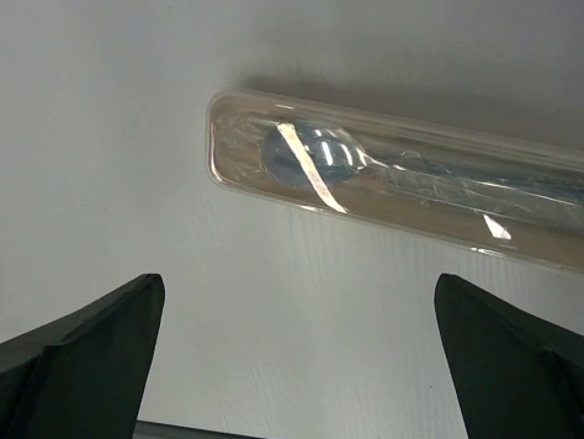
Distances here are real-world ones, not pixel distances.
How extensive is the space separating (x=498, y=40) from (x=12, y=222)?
341 millimetres

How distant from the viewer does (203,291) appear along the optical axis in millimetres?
311

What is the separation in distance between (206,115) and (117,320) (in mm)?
169

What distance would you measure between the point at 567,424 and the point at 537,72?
0.537 ft

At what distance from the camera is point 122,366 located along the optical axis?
11.8cm

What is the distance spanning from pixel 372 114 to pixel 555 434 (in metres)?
0.165

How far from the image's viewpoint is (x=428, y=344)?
0.866ft

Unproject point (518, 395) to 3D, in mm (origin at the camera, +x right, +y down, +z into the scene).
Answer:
(44, 34, 92)

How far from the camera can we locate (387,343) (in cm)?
27.4

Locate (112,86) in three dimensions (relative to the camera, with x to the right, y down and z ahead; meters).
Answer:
(-0.103, -0.076, 0.278)

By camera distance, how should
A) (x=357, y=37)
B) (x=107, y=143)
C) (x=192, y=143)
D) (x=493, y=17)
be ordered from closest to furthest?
(x=493, y=17)
(x=357, y=37)
(x=192, y=143)
(x=107, y=143)

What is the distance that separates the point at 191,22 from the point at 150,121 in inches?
2.43

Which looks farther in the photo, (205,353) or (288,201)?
(205,353)

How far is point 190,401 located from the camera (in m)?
0.357

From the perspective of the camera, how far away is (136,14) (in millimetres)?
256

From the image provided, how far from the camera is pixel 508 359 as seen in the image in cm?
9.6

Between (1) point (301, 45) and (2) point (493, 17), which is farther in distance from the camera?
(1) point (301, 45)

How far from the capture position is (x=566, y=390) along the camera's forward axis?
0.247ft

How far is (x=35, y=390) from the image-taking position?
3.15 inches

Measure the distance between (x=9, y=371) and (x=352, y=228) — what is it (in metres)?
0.197

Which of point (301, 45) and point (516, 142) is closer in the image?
point (516, 142)

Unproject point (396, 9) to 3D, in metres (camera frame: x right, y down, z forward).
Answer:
(0.045, -0.091, 0.208)

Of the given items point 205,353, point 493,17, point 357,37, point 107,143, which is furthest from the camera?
point 205,353
